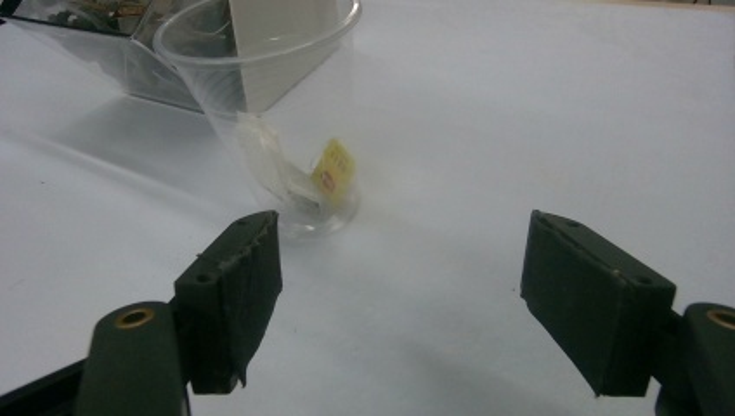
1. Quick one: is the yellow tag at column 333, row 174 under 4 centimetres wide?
Yes.
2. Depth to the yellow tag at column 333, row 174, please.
Roughly 18.1 centimetres.
